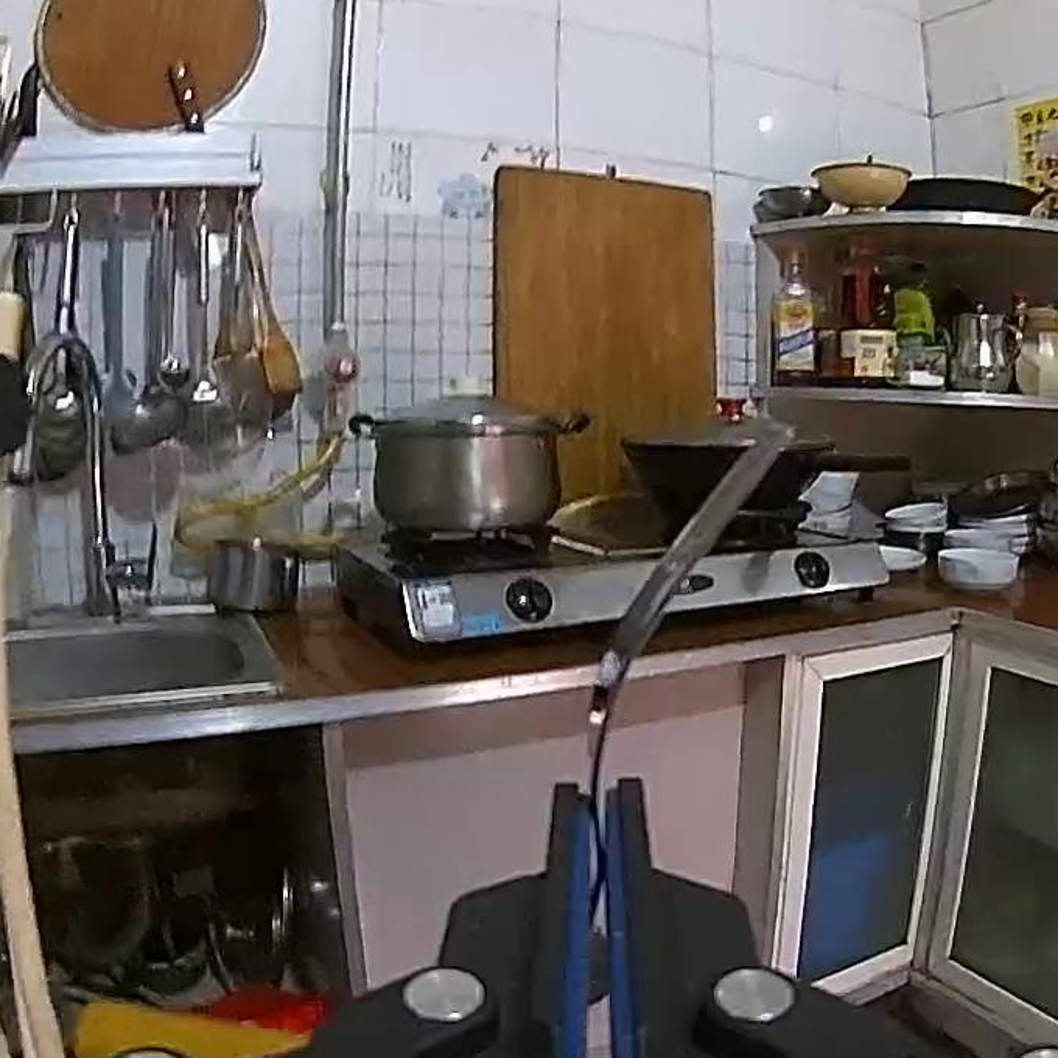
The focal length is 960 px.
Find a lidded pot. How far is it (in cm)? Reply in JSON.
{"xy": [467, 469], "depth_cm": 117.9}
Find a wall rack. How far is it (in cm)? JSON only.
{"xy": [67, 173], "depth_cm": 115.2}
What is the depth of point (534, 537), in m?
1.264
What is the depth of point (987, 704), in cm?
131.9
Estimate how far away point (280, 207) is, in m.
1.380
